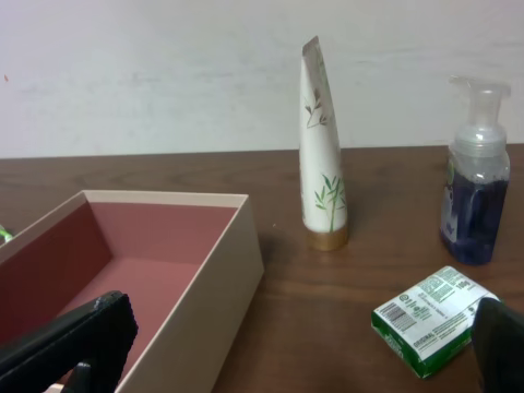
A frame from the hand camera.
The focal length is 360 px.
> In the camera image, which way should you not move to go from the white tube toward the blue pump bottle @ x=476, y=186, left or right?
left
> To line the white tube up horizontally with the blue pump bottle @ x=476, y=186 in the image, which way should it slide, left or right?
right
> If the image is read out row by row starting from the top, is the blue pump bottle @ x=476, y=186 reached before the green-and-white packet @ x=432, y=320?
yes
